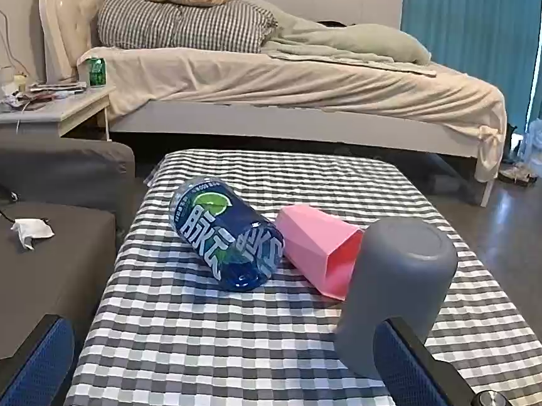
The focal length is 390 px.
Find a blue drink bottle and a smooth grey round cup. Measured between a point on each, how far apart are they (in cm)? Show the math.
Blue drink bottle: at (238, 242), depth: about 30.5 cm
Smooth grey round cup: at (405, 265), depth: about 20.9 cm
Offset in the image plane: about 9.6 cm
Depth offset = 30.5 - 20.9 = 9.6 cm
Total distance = sqrt(offset in the image plane^2 + depth offset^2) = sqrt(9.6^2 + 9.6^2) = 13.6 cm
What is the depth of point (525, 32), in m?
2.431
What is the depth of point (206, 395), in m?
0.236
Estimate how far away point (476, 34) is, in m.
2.551
